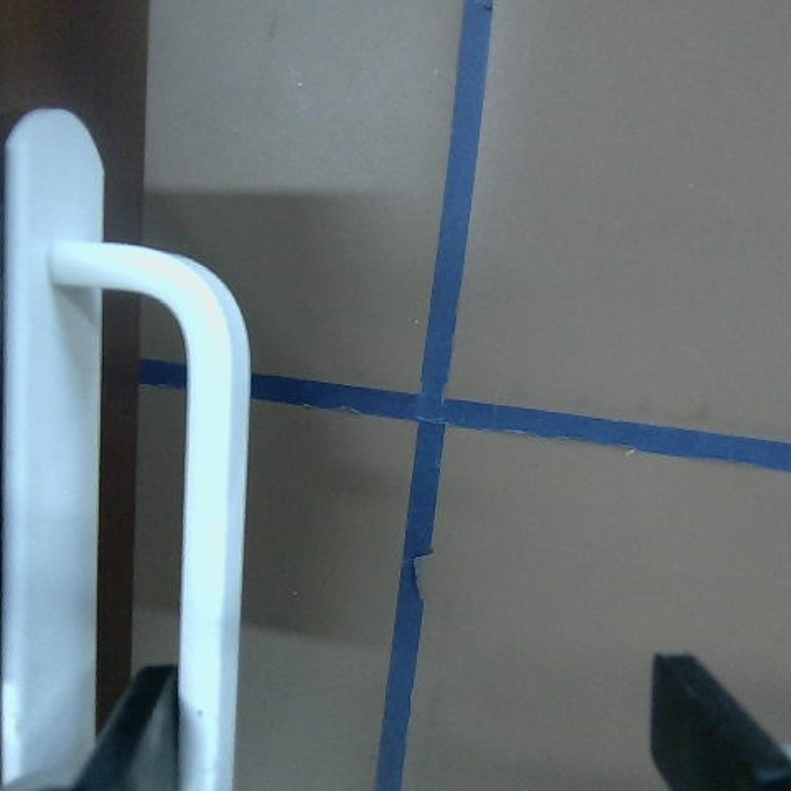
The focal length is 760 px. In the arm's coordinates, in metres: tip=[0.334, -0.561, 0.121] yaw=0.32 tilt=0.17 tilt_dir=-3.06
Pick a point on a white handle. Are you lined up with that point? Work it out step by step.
White handle: pixel (60, 259)
Spot straight below the gripper: (445, 536)
Gap right in the image ≈ -0.058 m
Gap up in the image ≈ 0.085 m
Image right, in the arm's axes = (cos(yaw), sin(yaw)) = (cos(0.32), sin(0.32)) = (0.949, 0.315)
Image up, in the arm's axes = (-sin(yaw), cos(yaw)) = (-0.315, 0.949)
Move = gap right × image right + gap up × image up = -0.058 × (0.949, 0.315) + 0.085 × (-0.315, 0.949) = (-0.082, 0.062) m
Goal = tip + move = (0.334, -0.561) + (-0.082, 0.062) = (0.252, -0.499) m
Length of the move = √((-0.082)² + 0.062²) = 0.103 m
Lined up (within 0.02 m)? 0.103 ≥ 0.02, so no
